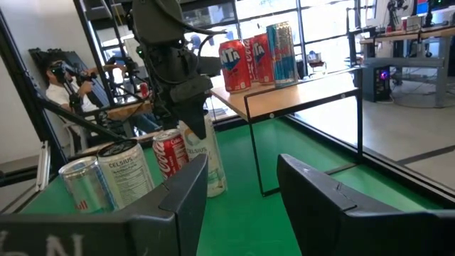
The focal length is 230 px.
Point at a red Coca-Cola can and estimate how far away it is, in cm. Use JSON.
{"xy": [169, 149], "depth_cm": 41.4}
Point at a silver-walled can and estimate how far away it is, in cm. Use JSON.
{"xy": [122, 161], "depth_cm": 33.3}
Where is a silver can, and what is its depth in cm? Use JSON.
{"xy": [81, 174], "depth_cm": 38.3}
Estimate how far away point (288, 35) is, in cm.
47.7
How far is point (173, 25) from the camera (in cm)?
29.4
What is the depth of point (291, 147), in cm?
58.4
